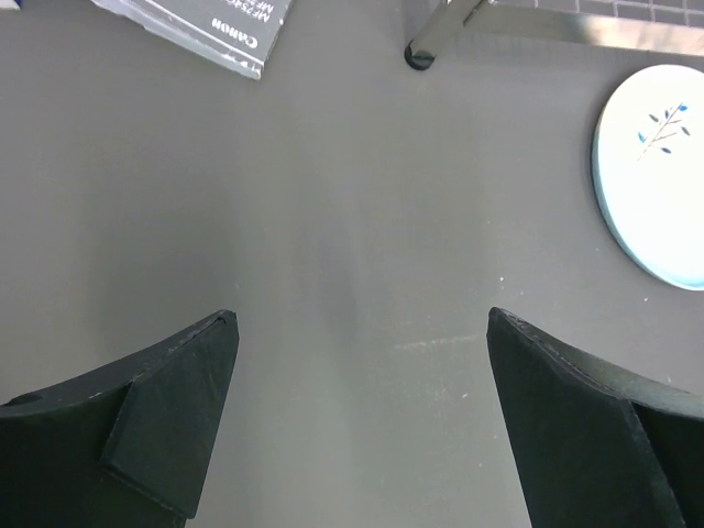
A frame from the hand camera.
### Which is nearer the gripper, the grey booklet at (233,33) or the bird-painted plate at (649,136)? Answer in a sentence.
I'd say the grey booklet.

